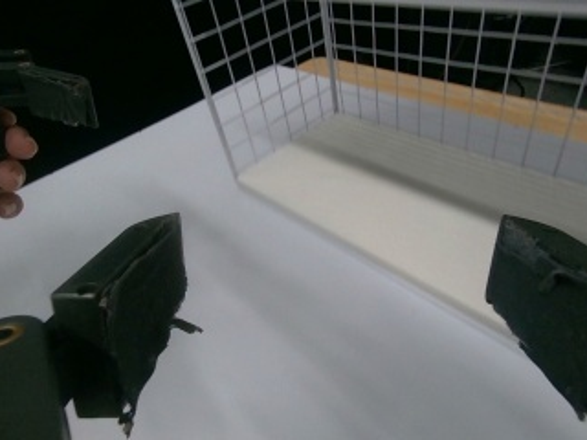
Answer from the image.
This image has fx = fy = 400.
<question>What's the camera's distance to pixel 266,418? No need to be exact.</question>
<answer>The camera is 23 cm from pixel 266,418.</answer>
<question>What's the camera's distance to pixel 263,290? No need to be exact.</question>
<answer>The camera is 30 cm from pixel 263,290.</answer>
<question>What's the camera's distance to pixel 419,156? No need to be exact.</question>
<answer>The camera is 37 cm from pixel 419,156.</answer>
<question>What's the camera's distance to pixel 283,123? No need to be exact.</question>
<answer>The camera is 49 cm from pixel 283,123.</answer>
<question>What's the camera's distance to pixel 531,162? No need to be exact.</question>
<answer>The camera is 35 cm from pixel 531,162.</answer>
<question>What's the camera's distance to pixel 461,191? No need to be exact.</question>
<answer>The camera is 33 cm from pixel 461,191.</answer>
